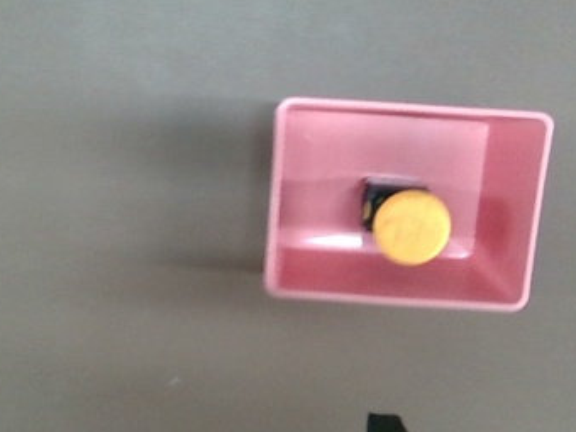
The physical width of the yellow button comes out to 4.0 centimetres.
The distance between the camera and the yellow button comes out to 33.8 centimetres.
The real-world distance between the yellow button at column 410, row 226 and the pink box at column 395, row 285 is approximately 5.7 centimetres.
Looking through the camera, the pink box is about 38.2 centimetres away.
